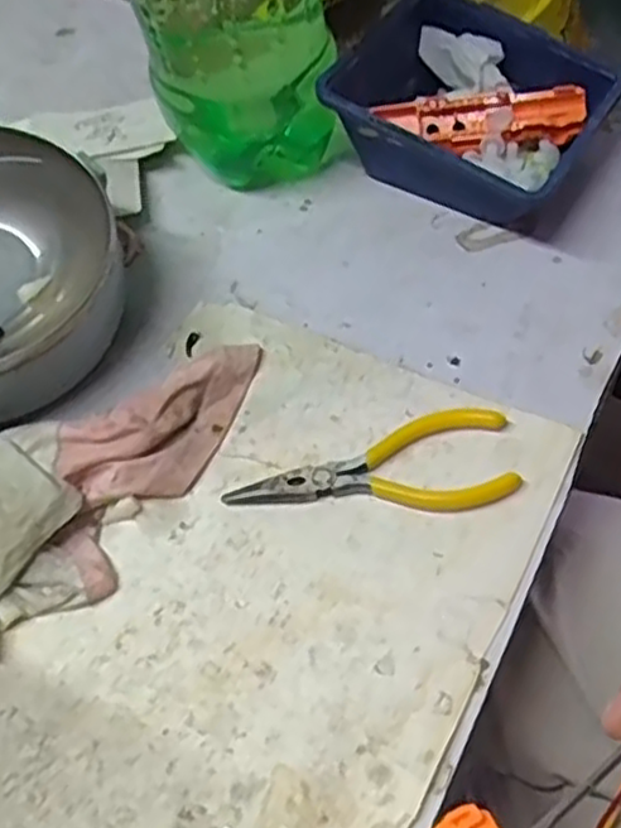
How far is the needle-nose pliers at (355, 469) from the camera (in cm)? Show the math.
Opposite edges: (220, 497), (505, 427)
Physical span parallel to the image plane ~ 13.2 cm
Span in the image = sqrt((505 - 220)**2 + (497 - 427)**2) = 293 px
Focal length ~ 840 px
Distance = focal length * physical span / span in the image = 840 * 13.2 / 293 = 37.8 cm
